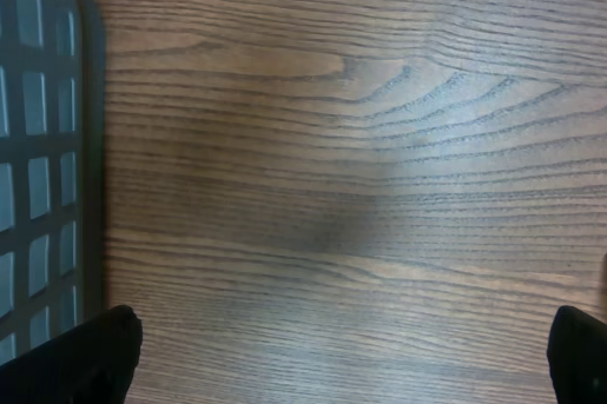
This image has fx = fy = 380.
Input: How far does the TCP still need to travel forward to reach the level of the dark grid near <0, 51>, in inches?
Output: 3.0in.
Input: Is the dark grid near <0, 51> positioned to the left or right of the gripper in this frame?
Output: Left.
